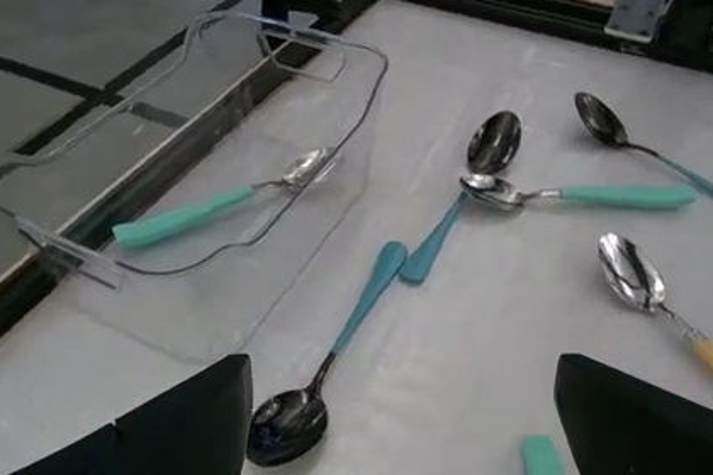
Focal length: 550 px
Which lateral direction in the image, right or left, should the black spoon at (x=287, y=430) be shifted to align with the gripper?
A. right
B. left
A
To open up space between the gripper and the teal-handled spoon at (x=143, y=233), which way should the gripper move sideways?
A. left
B. right
B
moving the gripper 30 cm forward: do the fingertips end up past the black spoon at (x=287, y=430)?
A. Yes
B. No
A
To reach the black spoon at (x=287, y=430), which vertical direction in the picture must the teal-handled spoon at (x=143, y=233) travel?
A. down
B. up
A
